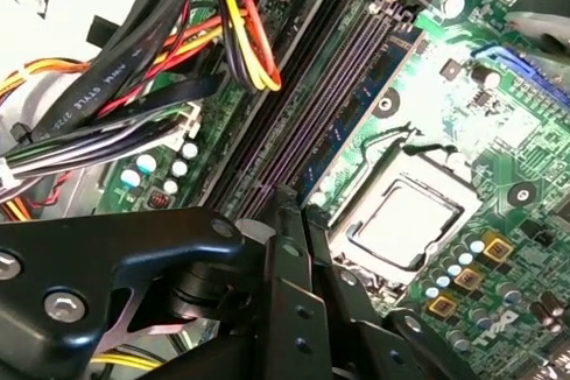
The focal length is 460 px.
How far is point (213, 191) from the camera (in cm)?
18.9
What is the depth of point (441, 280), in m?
0.21
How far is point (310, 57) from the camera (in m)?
0.16
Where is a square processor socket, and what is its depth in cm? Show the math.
Pixel: (409, 209)
Edge pixels: (365, 267), (443, 167)
Size in pixels = √((443 − 365)² + (267 − 167)²) = 127 px
Physical size ≈ 5.4 cm
Distance from the camera = focal length × physical size ÷ size in pixels = 460 × 5.4 ÷ 127 = 19.6 cm
